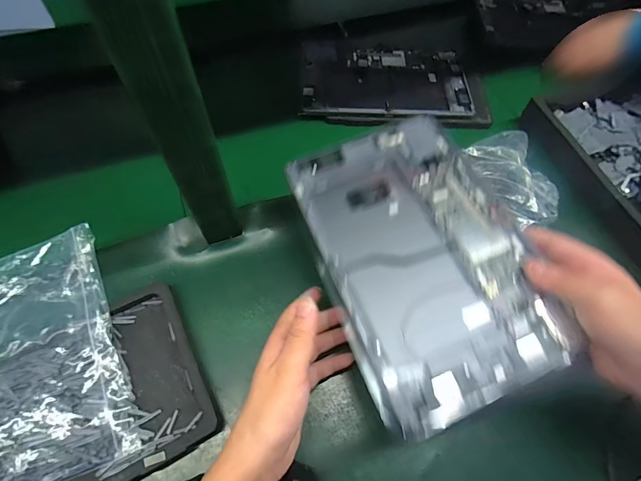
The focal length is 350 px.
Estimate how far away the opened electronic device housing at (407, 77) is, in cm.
55.4
